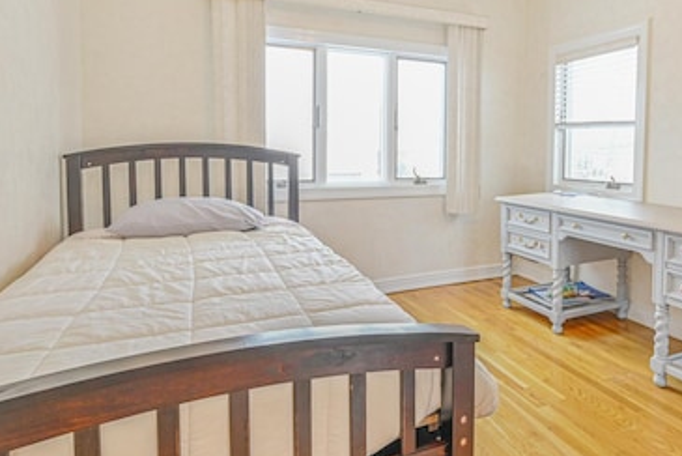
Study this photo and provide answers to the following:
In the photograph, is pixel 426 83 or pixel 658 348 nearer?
pixel 658 348

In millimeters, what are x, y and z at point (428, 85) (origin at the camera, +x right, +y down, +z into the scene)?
(684, -1098, 3631)

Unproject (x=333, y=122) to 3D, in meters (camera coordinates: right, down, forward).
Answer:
(-0.03, -0.75, 3.48)

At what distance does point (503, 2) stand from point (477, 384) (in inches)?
135

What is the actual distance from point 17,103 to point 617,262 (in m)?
3.17

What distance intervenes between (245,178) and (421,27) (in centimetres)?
165

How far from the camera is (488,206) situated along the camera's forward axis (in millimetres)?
3849

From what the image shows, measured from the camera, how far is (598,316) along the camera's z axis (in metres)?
3.01

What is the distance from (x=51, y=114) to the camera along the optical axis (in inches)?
97.1

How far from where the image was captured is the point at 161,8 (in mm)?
3022

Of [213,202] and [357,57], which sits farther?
[357,57]

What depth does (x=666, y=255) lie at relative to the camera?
2027 millimetres

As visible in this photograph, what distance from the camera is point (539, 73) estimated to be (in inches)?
140

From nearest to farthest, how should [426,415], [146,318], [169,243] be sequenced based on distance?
[426,415], [146,318], [169,243]

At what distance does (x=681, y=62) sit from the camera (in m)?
2.38

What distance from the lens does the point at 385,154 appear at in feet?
11.9

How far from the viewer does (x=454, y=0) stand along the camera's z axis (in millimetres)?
3445

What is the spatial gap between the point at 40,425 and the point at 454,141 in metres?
3.20

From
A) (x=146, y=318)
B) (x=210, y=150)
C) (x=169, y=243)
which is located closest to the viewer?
(x=146, y=318)

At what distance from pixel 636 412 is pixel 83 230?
9.33 feet

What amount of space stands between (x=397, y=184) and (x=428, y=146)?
40 cm

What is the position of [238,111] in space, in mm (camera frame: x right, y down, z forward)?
(-598, -731, 3141)

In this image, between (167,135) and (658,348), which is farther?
(167,135)
